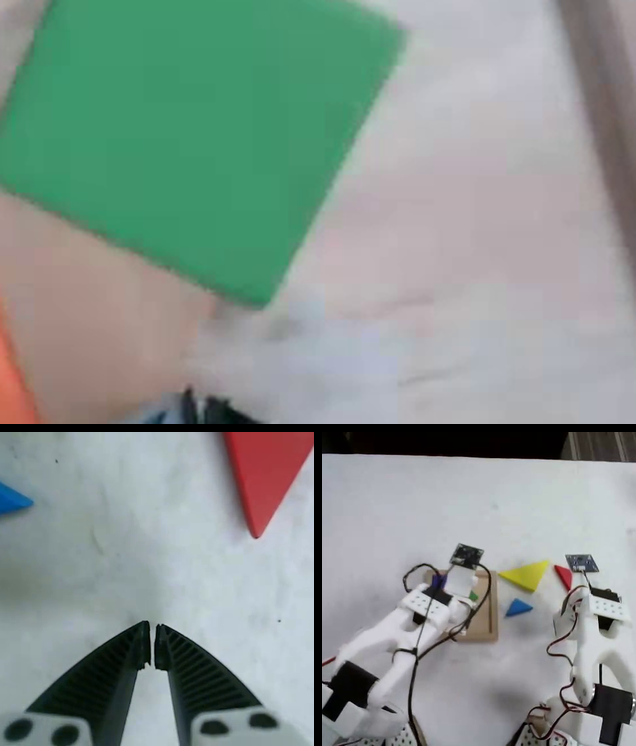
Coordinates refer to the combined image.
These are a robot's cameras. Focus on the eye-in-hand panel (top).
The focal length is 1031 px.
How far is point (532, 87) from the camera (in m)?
0.12
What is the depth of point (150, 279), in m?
0.13
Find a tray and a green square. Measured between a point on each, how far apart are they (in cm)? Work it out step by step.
Tray: pixel (618, 41), depth ≈ 11.6 cm
Green square: pixel (189, 89), depth ≈ 11.7 cm
Gap across the image ≈ 4.8 cm
Depth gap = 11.7 - 11.6 = 0.1 cm
Distance = √(gap across the image² + depth gap²) = √(4.8² + 0.1²) = 4.8 cm
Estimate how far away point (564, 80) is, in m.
0.12
